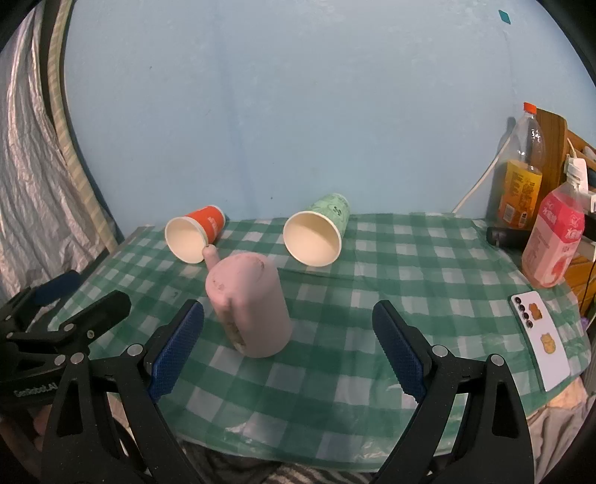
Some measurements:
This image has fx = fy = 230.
| the surface at 386,58 depth (from camera) | 255 millimeters. |
| depth to the surface at 193,410 | 171 millimeters. |
| depth of the surface at 253,198 | 457 millimeters. |
| line length the surface at 174,329 to the surface at 193,410 | 170 millimeters. |
| the surface at 364,430 distance to camera | 142 millimeters. |
| estimated depth of the surface at 331,100 | 322 millimeters. |
| camera-to-surface at 174,329 distance | 80 millimeters. |
| depth reading for the surface at 347,145 | 363 millimeters. |
